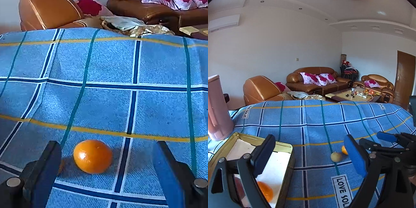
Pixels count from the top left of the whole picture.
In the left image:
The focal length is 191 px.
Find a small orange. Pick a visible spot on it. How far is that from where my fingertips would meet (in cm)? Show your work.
Where the fingertips would meet: at (107, 147), depth: about 12.9 cm
Small orange: at (93, 156), depth: about 17.8 cm
Forward = object depth - fingertip depth = 17.8 - 12.9 = 4.9 cm
Right of the fingertips: about -1.3 cm
Down from the fingertips: about 2.3 cm
Straight-line distance = sqrt(forward^2 + right^2 + down^2) = sqrt(4.9^2 + (-1.3)^2 + 2.3^2) = 5.6 cm
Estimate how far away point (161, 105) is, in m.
0.252
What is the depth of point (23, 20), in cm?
161.9
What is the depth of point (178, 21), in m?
1.944
